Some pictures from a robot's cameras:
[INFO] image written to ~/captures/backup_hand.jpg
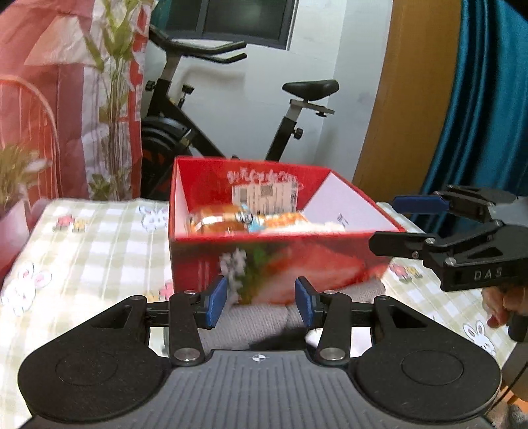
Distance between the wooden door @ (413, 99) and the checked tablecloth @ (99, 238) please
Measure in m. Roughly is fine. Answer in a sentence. I get 0.99 m.
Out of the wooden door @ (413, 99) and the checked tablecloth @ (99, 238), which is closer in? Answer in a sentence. The checked tablecloth is nearer the lens.
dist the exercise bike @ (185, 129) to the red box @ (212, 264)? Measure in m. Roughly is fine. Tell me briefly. Roughly 0.95 m.
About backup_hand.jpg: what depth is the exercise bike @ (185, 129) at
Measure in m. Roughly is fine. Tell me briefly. About 1.02 m.
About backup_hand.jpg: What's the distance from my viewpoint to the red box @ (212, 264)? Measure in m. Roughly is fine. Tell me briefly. Roughly 0.24 m.
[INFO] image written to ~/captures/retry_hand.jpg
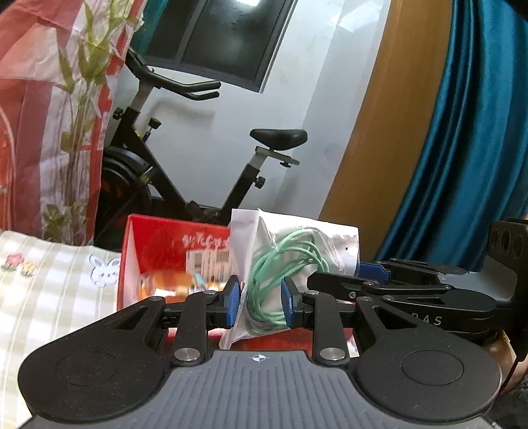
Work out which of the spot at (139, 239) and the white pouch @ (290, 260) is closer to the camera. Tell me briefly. Looks like the white pouch @ (290, 260).
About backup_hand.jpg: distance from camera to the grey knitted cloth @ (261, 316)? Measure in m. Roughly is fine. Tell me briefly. 0.27 m, roughly.
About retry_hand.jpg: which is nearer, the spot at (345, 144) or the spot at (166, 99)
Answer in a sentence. The spot at (345, 144) is closer.
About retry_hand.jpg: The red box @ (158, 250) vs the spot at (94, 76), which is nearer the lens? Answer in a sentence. I'd say the red box @ (158, 250).
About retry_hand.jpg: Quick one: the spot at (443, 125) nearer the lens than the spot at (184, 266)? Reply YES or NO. NO
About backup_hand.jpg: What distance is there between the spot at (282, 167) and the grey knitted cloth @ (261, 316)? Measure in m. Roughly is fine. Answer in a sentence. It's about 0.28 m.
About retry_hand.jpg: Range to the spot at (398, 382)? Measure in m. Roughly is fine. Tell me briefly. Maybe 0.04 m.
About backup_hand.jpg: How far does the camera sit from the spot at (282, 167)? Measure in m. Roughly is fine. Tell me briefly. 0.45 m, roughly.
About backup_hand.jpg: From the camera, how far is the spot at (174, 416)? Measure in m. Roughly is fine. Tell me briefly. Somewhere near 0.04 m.
